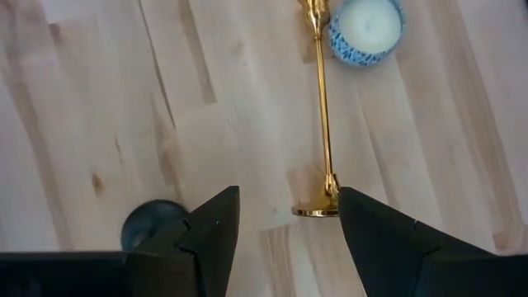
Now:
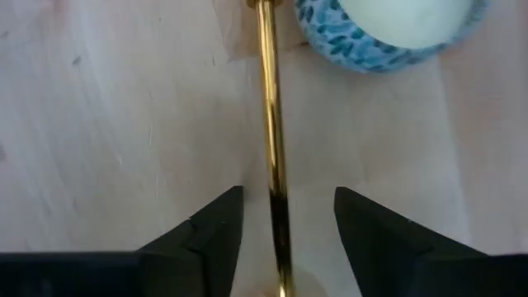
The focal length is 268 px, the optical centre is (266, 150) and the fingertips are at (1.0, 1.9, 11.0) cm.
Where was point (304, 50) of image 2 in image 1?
[334, 59]
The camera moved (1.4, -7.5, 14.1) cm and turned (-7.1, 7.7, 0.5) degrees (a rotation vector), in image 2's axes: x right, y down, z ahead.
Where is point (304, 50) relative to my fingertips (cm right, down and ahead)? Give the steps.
Match in image 1: (334, 59)
Lens distortion: small, but there's too little parallax to triangulate reliably
Depth by eye ≈ 10.9 cm
Right of the camera = (x - centre x) * depth / focal length = (304 - 266) * 10.9 / 268 = 1.5 cm
Down from the camera = (y - centre y) * depth / focal length = (50 - 150) * 10.9 / 268 = -4.1 cm
From the fingertips = (right, down, depth) - fingertips = (1.5, -4.1, 10.9) - (1.0, 1.9, 11.0) = (0.5, -6.0, -0.1) cm
Between the fingers? no
